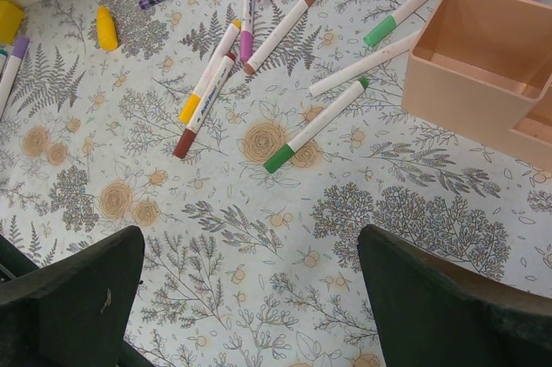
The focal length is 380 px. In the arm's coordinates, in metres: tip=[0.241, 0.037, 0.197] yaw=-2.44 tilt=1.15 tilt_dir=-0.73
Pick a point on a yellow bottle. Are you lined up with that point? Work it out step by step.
Yellow bottle: pixel (104, 21)
Spot straight below the gripper: (318, 261)
Gap right in the image ≈ -0.238 m
Gap up in the image ≈ 0.285 m
Image right, in the arm's axes = (cos(yaw), sin(yaw)) = (cos(-2.44), sin(-2.44)) = (-0.764, -0.645)
Image up, in the arm's axes = (-sin(yaw), cos(yaw)) = (0.645, -0.764)
Move = gap right × image right + gap up × image up = -0.238 × (-0.764, -0.645) + 0.285 × (0.645, -0.764) = (0.366, -0.064) m
Goal = tip + move = (0.241, 0.037) + (0.366, -0.064) = (0.607, -0.027) m
Length of the move = √(0.366² + (-0.064)²) = 0.372 m
Lined up (within 0.02 m)? 0.372 ≥ 0.02, so no
